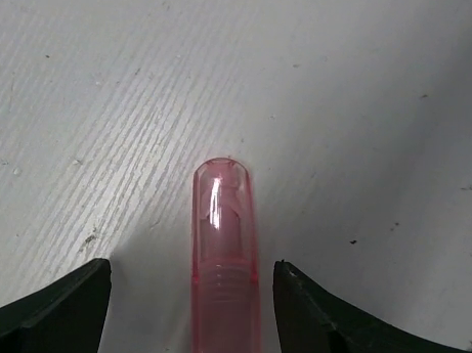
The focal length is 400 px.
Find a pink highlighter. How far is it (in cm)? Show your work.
Pixel: (226, 338)
Edges: (192, 275), (257, 273)
Apparent span = sqrt((257 - 192)**2 + (275 - 273)**2) = 65 px
Physical span ~ 2.5 cm
Depth = focal length * physical span / apparent span = 400 * 2.5 / 65 = 15.4 cm
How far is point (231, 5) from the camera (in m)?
0.150
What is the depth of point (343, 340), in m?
0.077
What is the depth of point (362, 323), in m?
0.087
